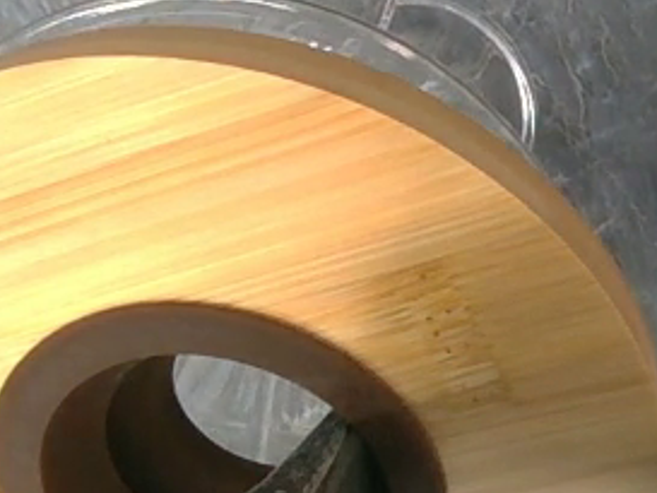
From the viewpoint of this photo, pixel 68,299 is 5 in away.
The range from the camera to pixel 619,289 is 5 in.
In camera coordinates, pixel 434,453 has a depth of 5 in.
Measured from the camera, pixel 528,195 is 5 in away.
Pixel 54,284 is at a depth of 5 in.
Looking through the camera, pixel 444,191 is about 5 in away.
